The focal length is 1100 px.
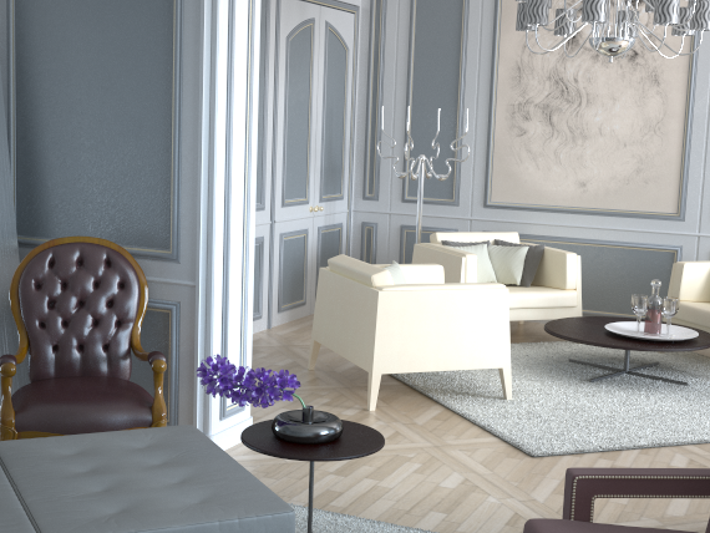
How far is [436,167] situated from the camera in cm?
755

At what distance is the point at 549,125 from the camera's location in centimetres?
722

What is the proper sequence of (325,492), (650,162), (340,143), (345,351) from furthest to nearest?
(340,143) > (650,162) > (345,351) > (325,492)

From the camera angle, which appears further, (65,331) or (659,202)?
(659,202)

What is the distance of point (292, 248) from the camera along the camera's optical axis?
7015mm

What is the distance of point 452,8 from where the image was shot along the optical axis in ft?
24.3

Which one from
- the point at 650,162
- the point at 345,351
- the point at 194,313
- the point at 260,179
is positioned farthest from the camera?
the point at 650,162

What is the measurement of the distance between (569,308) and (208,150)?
10.5 feet

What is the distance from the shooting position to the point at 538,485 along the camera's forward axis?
4044 mm

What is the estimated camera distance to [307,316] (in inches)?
286

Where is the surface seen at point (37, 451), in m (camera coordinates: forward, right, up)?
(3.00, -0.87, -0.51)

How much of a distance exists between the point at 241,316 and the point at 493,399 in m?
1.48

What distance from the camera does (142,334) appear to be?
4.27m

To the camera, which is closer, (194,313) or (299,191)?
(194,313)

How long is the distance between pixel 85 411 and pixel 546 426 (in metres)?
2.08

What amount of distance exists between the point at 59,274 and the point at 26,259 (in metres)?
0.13

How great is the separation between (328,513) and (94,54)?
1961 mm

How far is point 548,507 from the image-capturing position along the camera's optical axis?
3.81 metres

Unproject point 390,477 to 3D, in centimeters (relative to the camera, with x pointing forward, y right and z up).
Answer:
(406, 13, -78)

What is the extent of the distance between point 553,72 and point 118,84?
3.73 metres

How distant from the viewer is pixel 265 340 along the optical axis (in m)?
6.44

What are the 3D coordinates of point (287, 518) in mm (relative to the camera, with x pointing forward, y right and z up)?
(2620, -162, -601)

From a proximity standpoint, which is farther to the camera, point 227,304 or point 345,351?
point 345,351
